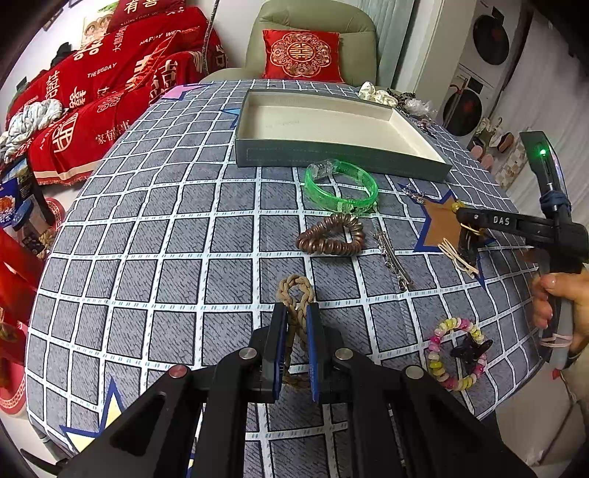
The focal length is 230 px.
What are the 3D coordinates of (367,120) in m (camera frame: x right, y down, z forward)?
(0.133, -0.249, 0.364)

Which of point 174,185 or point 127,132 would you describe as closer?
point 174,185

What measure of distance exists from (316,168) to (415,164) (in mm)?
136

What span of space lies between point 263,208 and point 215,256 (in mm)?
62

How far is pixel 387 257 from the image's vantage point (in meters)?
0.183

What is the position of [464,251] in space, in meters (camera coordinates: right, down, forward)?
(0.181, 0.000, 0.199)

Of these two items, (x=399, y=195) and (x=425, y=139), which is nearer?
(x=399, y=195)

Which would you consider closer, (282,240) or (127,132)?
(282,240)

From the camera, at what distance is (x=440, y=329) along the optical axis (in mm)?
145

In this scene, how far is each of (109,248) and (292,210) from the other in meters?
0.176

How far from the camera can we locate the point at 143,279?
0.147 m

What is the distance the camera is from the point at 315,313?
11.0 centimetres

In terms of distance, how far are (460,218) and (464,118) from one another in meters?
2.011

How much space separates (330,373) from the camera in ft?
0.240

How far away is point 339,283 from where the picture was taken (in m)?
0.167

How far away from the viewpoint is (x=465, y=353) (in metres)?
0.129

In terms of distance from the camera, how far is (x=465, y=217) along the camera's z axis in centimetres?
21.4

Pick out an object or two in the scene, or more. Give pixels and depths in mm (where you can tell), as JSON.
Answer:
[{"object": "brown coiled hair tie", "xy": [331, 235]}, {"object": "counter", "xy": [147, 235], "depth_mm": 169}, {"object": "open grey box", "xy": [331, 154], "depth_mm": 231}, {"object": "clear green bangle", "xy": [341, 185]}, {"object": "silver hair clip", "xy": [394, 261], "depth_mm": 177}]
